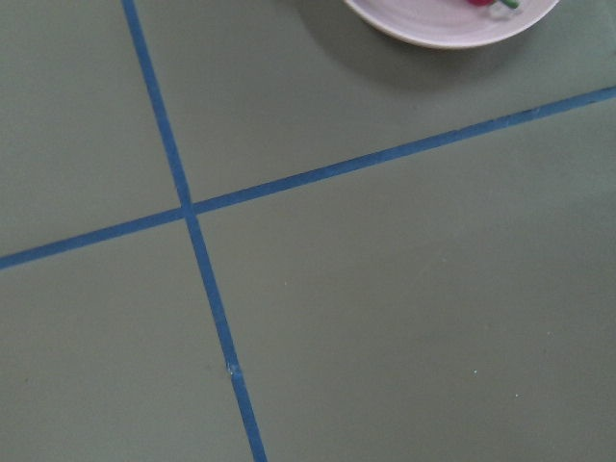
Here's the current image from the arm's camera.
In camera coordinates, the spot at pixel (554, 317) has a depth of 37.0 centimetres.
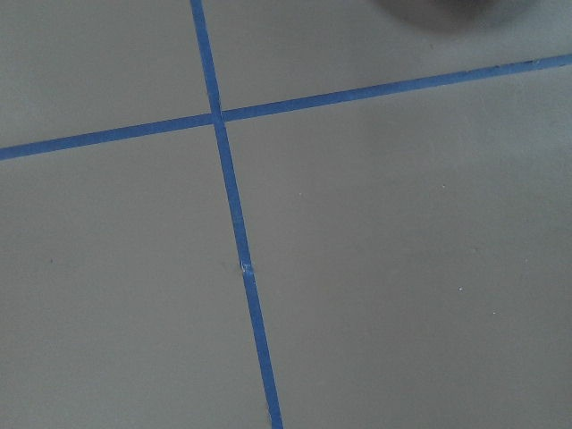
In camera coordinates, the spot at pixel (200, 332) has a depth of 36.2 centimetres.
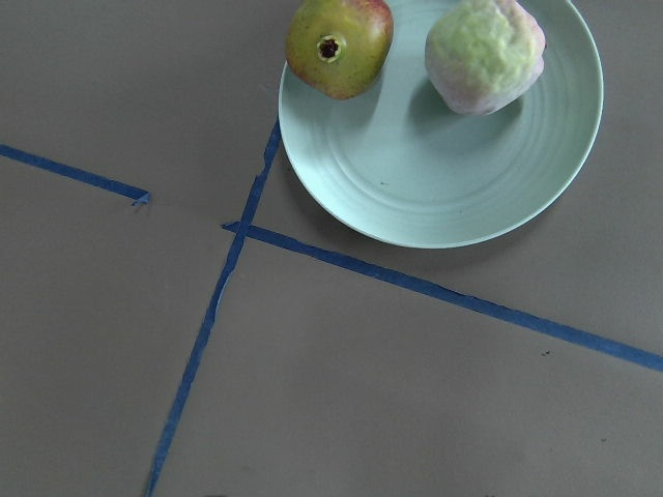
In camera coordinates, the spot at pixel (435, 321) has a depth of 35.0 centimetres.
